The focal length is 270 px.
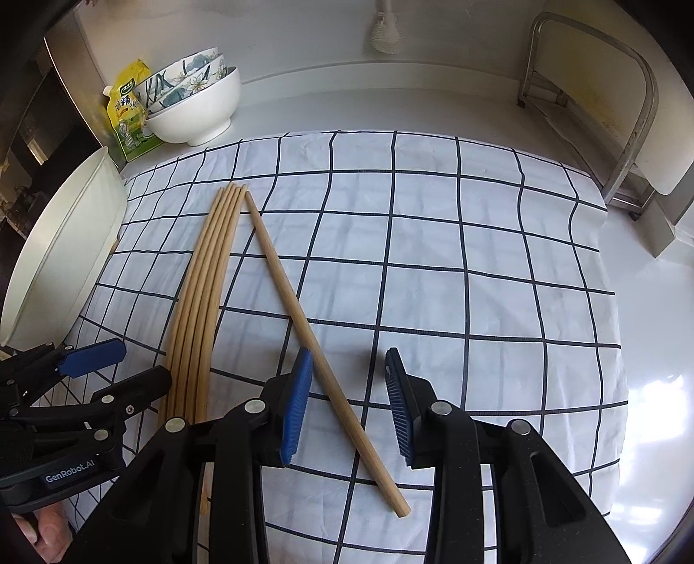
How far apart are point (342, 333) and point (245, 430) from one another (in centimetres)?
7.9

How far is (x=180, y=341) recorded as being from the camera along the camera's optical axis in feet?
0.464

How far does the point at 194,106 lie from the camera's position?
0.198 metres

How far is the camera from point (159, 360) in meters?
0.141

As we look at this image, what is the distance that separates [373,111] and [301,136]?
119mm

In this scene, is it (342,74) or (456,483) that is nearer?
(456,483)

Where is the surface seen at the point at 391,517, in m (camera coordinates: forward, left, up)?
(0.093, -0.020, -0.105)

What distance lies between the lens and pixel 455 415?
2.82 inches

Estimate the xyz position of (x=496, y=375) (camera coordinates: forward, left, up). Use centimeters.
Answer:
(11.6, -7.5, -4.0)

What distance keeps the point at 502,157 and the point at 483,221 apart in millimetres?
55

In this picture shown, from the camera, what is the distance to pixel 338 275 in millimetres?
153

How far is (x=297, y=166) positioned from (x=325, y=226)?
67 millimetres

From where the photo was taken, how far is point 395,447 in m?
0.110

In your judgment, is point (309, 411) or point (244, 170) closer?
point (309, 411)

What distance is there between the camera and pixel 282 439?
0.069 metres

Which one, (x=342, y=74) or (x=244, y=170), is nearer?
(x=244, y=170)

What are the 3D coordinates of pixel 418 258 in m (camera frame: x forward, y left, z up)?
(0.152, -0.041, 0.022)

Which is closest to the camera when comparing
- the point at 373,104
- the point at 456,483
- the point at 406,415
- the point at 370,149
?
the point at 456,483

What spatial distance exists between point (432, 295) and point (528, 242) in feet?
0.278

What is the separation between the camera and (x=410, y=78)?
10.26 inches

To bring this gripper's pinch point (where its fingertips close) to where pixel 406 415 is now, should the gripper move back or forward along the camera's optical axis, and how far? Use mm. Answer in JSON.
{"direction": "back", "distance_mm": 51}

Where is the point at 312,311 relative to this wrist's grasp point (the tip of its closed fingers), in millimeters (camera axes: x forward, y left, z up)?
(16, 21, 28)

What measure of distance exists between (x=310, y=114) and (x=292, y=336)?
26.3cm

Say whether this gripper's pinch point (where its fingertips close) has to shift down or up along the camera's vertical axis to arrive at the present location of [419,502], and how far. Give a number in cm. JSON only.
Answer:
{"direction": "down", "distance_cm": 6.1}

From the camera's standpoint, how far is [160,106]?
0.593ft

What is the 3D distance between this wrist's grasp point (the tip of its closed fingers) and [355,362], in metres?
0.004

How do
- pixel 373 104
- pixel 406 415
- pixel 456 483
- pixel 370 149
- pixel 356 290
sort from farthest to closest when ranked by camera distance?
pixel 373 104, pixel 370 149, pixel 356 290, pixel 406 415, pixel 456 483
